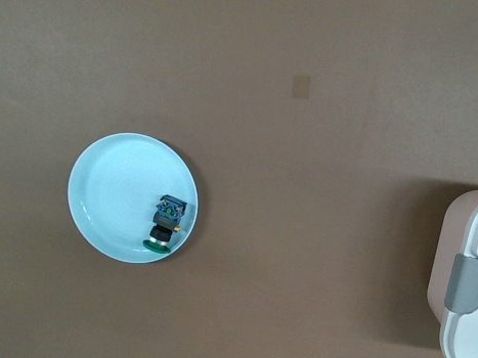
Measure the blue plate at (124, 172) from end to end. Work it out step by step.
Physical span ≈ 18.4 cm
Endpoints: (133, 133), (133, 262)
Span in pixels = 262 - 133 = 129 px
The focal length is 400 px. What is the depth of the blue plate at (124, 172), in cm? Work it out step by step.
Distance = focal length × physical span / span in pixels = 400 × 18.4 / 129 = 57.1 cm
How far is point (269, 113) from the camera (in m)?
0.540
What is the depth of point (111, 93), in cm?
54.0
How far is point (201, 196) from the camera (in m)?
0.570
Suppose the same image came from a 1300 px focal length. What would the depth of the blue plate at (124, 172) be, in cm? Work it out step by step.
Distance = focal length × physical span / span in pixels = 1300 × 18.4 / 129 = 185.4 cm
